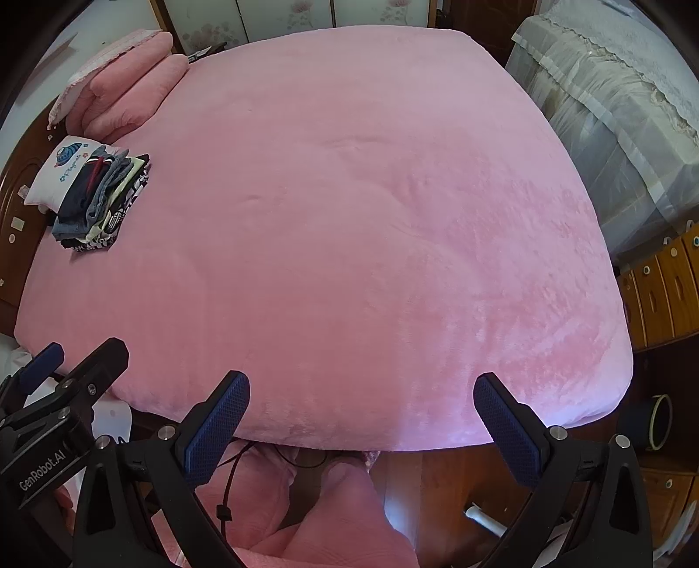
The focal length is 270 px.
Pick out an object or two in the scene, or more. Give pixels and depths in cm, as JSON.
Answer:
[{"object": "bed", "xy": [358, 227], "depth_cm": 37.5}]

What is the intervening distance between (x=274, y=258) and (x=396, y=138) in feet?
1.092

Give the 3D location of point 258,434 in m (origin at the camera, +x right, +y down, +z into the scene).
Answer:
(-0.126, 0.178, 0.301)

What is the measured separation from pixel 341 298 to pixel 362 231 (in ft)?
0.343

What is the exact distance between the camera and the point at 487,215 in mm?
379

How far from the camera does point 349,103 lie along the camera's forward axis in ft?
1.677

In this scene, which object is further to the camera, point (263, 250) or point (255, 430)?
point (263, 250)

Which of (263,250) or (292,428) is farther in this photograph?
(263,250)

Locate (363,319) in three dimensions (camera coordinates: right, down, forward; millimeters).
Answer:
(10, 26, 329)

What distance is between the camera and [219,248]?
0.378 m

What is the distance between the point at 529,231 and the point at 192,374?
0.560 m

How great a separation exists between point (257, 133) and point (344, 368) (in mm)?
526

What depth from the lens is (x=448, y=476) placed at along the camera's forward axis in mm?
783

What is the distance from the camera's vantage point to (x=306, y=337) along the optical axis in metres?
0.324

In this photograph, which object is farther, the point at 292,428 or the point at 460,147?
the point at 460,147

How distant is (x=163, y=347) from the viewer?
0.323 metres

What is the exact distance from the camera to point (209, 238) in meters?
0.386

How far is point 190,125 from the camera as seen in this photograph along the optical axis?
0.563 metres
